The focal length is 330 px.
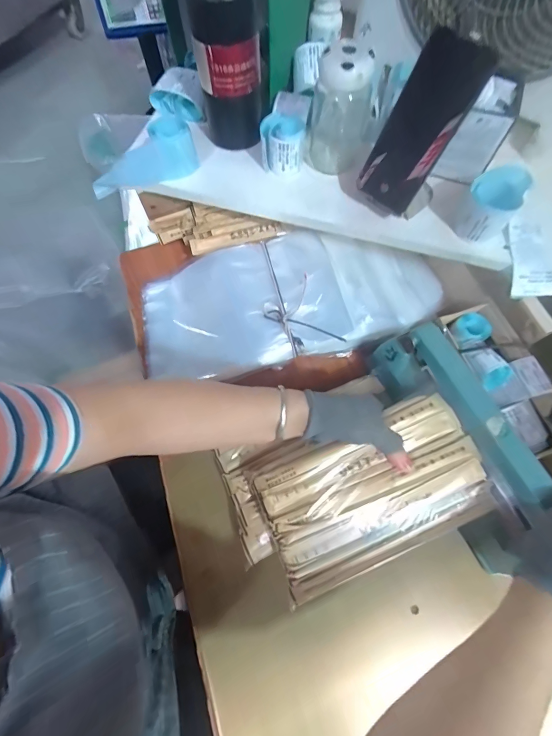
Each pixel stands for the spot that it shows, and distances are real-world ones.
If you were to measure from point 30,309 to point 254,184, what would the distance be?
43.4 cm

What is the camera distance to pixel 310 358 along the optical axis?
500 mm

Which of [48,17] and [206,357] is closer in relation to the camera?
[206,357]

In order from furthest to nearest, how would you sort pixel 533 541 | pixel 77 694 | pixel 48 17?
pixel 48 17 → pixel 533 541 → pixel 77 694

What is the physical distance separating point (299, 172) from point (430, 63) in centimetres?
18.9

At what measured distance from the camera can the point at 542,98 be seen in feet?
1.46

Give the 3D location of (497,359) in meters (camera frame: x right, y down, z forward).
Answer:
(0.278, -0.010, 0.410)

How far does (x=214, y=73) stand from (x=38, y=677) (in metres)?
0.59

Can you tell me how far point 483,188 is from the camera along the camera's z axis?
402 mm

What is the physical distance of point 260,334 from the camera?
470mm

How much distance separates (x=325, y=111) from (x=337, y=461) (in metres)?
0.47

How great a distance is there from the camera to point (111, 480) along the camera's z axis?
20.46 inches

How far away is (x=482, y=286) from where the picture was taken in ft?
1.48

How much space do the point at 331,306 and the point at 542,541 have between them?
0.34m

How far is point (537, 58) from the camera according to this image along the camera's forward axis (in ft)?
1.36

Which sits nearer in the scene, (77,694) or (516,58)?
(77,694)

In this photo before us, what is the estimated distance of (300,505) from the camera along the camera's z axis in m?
0.35

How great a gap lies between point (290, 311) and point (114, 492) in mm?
390

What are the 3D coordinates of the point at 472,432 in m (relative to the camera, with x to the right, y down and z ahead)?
(0.219, 0.072, 0.364)

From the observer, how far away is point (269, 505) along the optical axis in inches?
13.71

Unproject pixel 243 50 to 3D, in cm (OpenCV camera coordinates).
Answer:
(-3.8, -37.7, 38.8)

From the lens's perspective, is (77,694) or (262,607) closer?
(77,694)

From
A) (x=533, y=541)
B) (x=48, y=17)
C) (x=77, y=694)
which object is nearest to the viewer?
(x=77, y=694)
